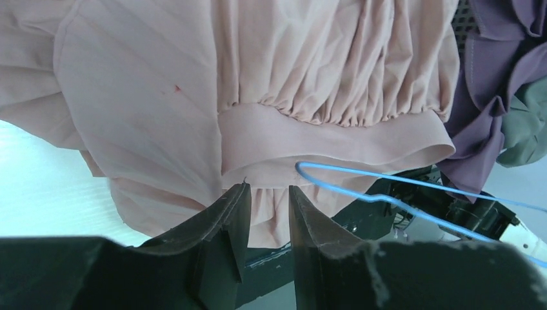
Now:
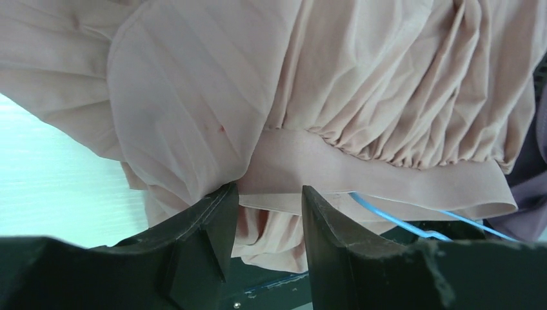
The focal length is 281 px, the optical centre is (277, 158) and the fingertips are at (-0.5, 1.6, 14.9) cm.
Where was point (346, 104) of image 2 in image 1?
[292, 71]
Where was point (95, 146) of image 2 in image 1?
[51, 138]
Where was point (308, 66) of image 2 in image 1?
[249, 34]
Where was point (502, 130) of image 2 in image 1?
[432, 82]
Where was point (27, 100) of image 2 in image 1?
out of view
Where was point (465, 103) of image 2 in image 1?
[395, 62]
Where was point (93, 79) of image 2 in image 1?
[39, 72]
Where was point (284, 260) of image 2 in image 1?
[261, 236]
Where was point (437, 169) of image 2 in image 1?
[380, 125]
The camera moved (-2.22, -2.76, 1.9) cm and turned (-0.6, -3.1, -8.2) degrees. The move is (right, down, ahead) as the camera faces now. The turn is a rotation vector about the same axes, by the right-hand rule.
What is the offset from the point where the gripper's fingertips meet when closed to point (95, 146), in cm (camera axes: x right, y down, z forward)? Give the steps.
In image 1: (51, 138)
Lens distortion: small
Corrected for the turn = (51, 138) rotated by (0.6, 3.1, 8.2) degrees = (80, 106)
Shift in y = 106 − 146 = -40 px
Pixels from centre = 106 − 158 = -52 px
Depth = (focal length × move down − pixels from centre × move ahead) / shift = (281 × (-2.76) − (-52) × 1.9) / (-40) = (-775.56 − (-98.8)) / (-40) = -676.76 / (-40) = 16.9 cm
Right of the camera ≈ -11.1 cm
Down from the camera ≈ -0.7 cm
From the fingertips = (right, down, depth) − fingertips = (-11.1, -0.7, 16.9) − (-0.5, 1.6, 14.9) = (-10.6, -2.3, 2.0) cm
If I closed now, would that point be between the fingertips? no
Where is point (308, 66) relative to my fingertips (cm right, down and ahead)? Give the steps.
In image 1: (249, 34)
Lens distortion: small
Corrected for the turn = (249, 34) rotated by (0.6, 3.1, 8.2) degrees = (282, 29)
Shift in y = 29 − 66 = -37 px
Pixels from centre = 29 − 158 = -129 px
Depth = (focal length × move down − pixels from centre × move ahead) / shift = (281 × (-2.76) − (-129) × 1.9) / (-37) = (-775.56 − (-245.1)) / (-37) = -530.46 / (-37) = 14.3 cm
Right of the camera = (x − centre x) × depth / focal length = (308 − 277) × 14.3 / 281 = 1.6 cm
Down from the camera = (y − centre y) × depth / focal length = (66 − 158) × 14.3 / 281 = -4.7 cm
From the fingertips = (right, down, depth) − fingertips = (1.6, -4.7, 14.3) − (-0.5, 1.6, 14.9) = (2.1, -6.3, -0.6) cm
If I closed now, would that point be between the fingertips? no
